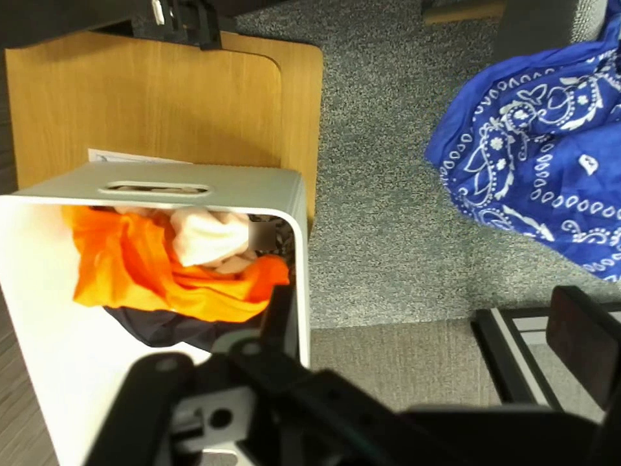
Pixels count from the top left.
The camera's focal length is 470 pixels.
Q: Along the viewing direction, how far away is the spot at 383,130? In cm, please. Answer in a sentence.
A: The spot at 383,130 sits 120.4 cm from the camera.
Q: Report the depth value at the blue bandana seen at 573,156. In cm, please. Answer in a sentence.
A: The camera sees the blue bandana seen at 573,156 at a depth of 36.6 cm.
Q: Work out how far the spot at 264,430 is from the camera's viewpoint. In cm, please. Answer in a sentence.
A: The spot at 264,430 has a depth from the camera of 11.6 cm.
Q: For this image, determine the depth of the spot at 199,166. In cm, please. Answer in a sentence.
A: From the viewpoint of this photo, the spot at 199,166 is 55.6 cm away.
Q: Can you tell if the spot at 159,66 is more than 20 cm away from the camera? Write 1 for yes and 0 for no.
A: 1
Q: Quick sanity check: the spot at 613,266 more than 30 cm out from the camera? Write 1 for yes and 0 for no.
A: 1
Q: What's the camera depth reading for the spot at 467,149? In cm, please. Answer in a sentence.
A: The camera is separated from the spot at 467,149 by 41.7 cm.
